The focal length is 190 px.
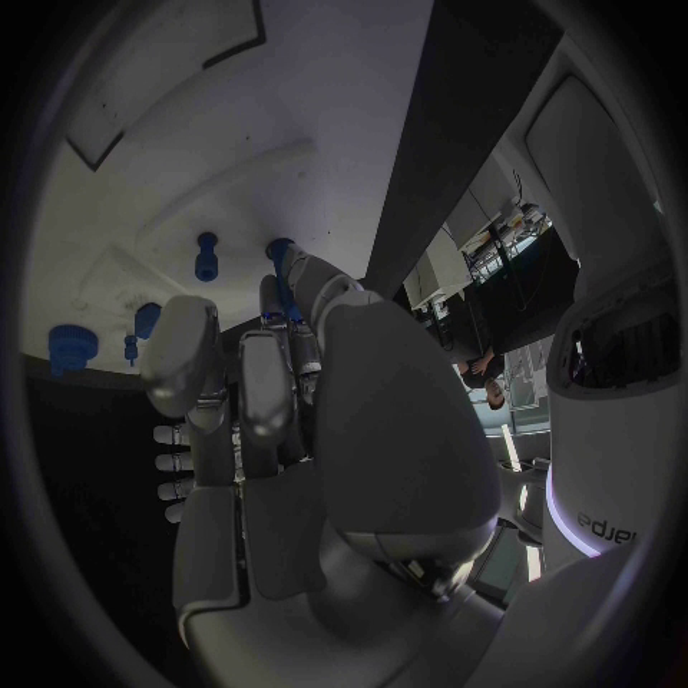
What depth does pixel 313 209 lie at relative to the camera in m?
0.112

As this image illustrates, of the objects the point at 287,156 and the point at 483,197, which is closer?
the point at 287,156

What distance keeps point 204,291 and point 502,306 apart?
129.0 centimetres

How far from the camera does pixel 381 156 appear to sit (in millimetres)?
95

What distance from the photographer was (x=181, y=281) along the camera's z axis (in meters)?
0.111

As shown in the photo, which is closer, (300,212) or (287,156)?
(287,156)

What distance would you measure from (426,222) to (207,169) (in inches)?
7.68

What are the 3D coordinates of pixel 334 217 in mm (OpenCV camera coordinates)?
(-3, -74, 129)

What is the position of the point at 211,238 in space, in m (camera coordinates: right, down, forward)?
(-0.073, -0.048, 0.090)

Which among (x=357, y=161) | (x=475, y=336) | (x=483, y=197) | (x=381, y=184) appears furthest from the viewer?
(x=475, y=336)

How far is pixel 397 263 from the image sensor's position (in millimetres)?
243

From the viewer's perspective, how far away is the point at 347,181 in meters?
0.104

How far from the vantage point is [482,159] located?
4.26 inches

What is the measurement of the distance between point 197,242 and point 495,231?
1.174 meters

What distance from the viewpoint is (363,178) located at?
0.106 metres

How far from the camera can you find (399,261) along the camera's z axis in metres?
0.242

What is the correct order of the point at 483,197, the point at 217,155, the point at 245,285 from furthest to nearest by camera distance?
the point at 483,197
the point at 245,285
the point at 217,155

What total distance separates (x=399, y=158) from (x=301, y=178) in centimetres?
6.5

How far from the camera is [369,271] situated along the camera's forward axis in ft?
0.779

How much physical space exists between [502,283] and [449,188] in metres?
1.119

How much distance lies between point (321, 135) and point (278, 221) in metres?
0.050

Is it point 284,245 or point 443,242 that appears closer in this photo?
point 284,245

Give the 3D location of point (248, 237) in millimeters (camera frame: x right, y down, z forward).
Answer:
(-57, -54, 108)
